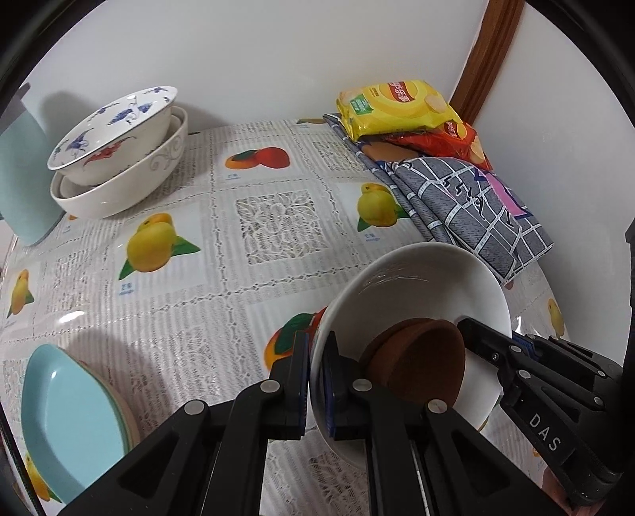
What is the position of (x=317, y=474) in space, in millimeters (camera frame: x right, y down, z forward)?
(3, 143, 133)

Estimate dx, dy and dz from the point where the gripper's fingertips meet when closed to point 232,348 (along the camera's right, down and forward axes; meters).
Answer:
(-0.060, 0.019, 0.040)

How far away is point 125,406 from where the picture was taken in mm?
124

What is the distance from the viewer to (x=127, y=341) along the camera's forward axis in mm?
154

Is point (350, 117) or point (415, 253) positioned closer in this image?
point (415, 253)

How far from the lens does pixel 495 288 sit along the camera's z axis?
11.1cm

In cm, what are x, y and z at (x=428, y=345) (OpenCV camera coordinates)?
(6.2, 3.7, 11.8)

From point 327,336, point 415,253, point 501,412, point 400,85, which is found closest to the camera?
point 327,336

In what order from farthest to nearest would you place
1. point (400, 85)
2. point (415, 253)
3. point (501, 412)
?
point (400, 85) → point (501, 412) → point (415, 253)

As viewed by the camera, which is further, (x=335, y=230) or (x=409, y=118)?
(x=409, y=118)

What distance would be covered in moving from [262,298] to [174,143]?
18.2cm

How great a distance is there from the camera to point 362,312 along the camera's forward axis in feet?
0.400

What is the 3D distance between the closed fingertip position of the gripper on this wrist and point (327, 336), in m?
0.041

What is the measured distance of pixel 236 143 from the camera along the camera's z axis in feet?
0.972

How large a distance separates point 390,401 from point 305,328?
123mm

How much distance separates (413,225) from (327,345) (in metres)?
0.221

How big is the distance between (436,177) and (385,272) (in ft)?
0.706

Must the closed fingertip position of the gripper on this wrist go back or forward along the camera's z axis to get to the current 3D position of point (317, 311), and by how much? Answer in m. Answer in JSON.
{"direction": "forward", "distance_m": 0.065}

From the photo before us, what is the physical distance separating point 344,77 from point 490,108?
1.186 ft

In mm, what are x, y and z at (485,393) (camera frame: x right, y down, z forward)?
(103, 70, 107)

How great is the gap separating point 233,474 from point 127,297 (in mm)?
198

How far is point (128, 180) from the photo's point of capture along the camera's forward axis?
0.539 feet

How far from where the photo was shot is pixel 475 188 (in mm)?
268

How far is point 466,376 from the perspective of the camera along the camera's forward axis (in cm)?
12.5

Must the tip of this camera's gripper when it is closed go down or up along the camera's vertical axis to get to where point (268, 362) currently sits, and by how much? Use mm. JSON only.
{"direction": "down", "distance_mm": 29}

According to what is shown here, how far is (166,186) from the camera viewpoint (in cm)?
24.0

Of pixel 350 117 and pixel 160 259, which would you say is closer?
pixel 160 259
